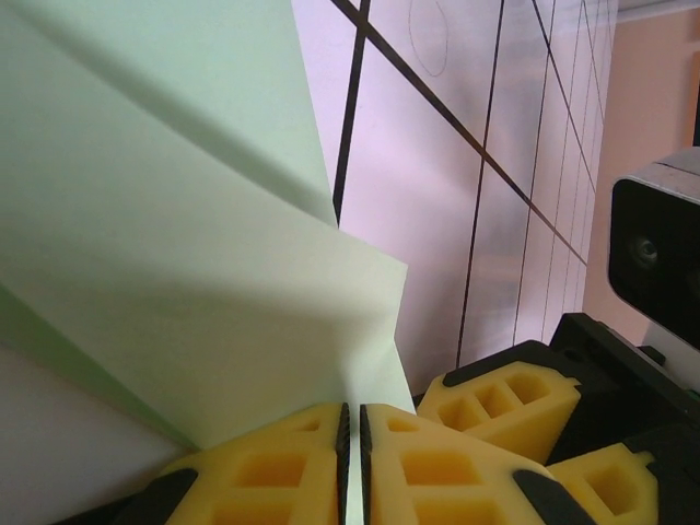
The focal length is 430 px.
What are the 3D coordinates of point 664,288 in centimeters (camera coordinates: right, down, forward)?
(8.7, 0.6, 11.7)

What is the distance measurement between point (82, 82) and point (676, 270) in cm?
13.4

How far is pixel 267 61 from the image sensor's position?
0.080m

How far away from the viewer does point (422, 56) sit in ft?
0.429

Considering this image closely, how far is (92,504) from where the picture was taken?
61 mm

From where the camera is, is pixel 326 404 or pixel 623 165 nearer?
pixel 326 404

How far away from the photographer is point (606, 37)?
0.526 metres

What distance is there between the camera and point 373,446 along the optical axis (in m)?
0.072

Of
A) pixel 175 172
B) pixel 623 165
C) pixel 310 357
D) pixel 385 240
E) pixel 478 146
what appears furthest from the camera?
pixel 623 165

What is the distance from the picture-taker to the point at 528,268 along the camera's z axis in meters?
0.281

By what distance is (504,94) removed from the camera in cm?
20.3

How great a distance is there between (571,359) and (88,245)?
0.144 meters

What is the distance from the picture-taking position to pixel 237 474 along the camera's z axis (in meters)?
0.067

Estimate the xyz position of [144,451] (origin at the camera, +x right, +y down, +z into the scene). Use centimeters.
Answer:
(-3.1, 2.9, 6.6)

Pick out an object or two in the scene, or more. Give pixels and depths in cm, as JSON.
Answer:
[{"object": "thin pale mint-green paper sheet", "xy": [165, 275], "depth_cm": 6.1}]

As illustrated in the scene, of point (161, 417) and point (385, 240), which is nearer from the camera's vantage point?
point (161, 417)

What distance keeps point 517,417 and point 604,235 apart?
625mm
